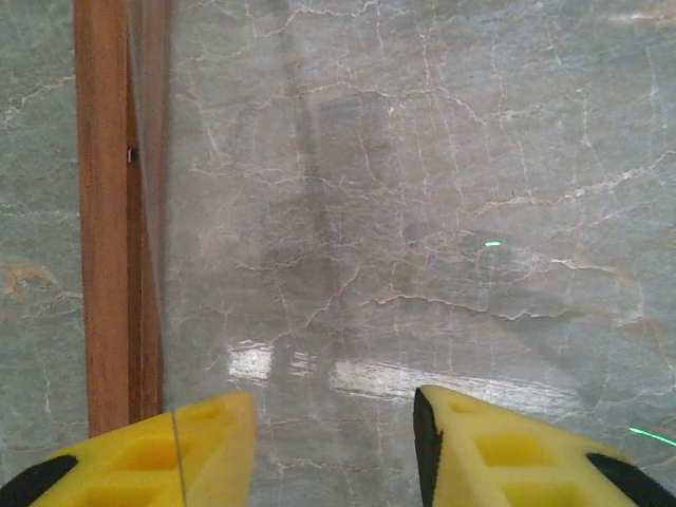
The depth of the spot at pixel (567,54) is 0.13 m.
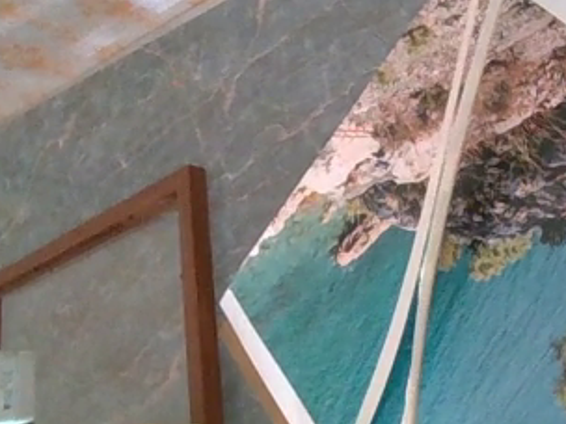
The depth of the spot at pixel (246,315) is 0.50 m.
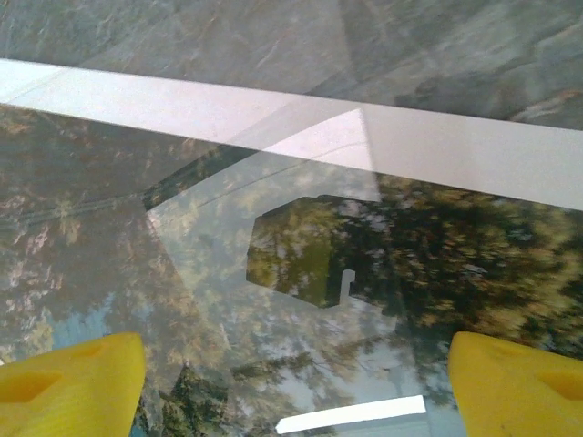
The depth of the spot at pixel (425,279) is 0.09 m.
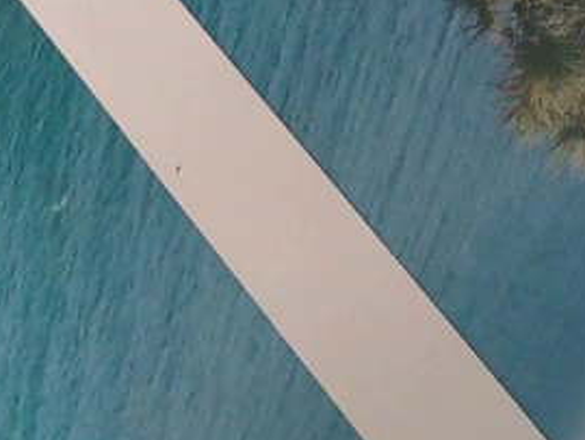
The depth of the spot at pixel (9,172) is 0.18 m.
